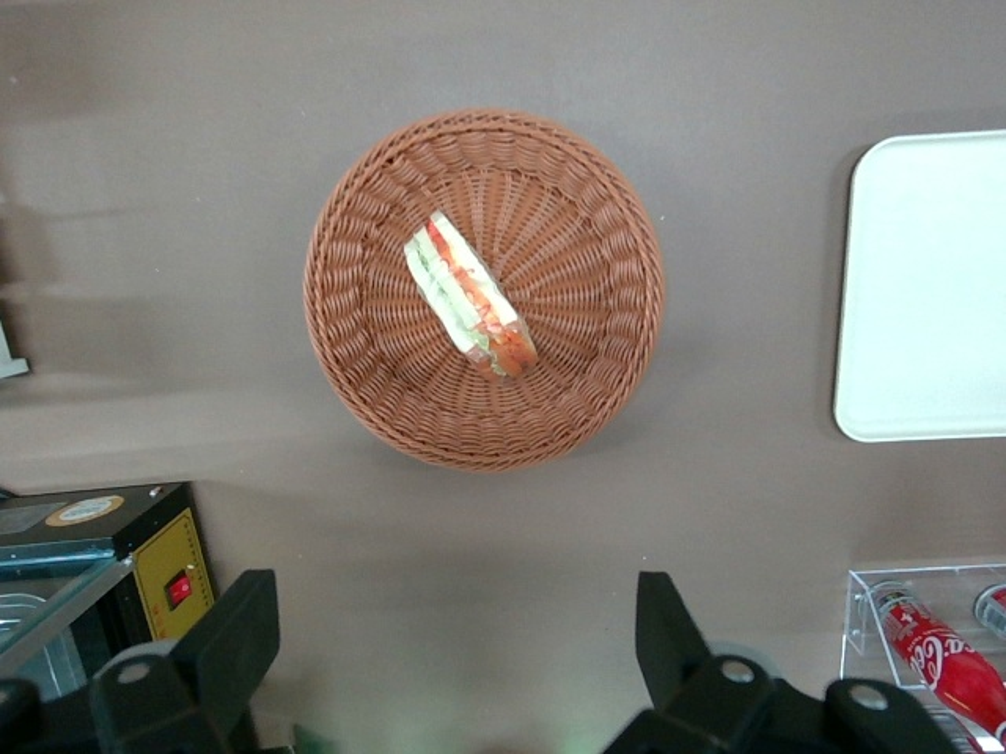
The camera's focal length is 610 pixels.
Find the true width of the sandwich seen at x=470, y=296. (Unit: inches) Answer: about 1.9in
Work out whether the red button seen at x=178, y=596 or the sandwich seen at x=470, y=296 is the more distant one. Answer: the red button
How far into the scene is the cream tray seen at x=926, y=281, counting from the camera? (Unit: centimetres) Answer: about 53.2cm
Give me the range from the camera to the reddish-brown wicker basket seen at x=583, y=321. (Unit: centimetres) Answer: about 54.3cm
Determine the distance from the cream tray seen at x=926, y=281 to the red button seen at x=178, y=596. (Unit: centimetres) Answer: about 73.3cm
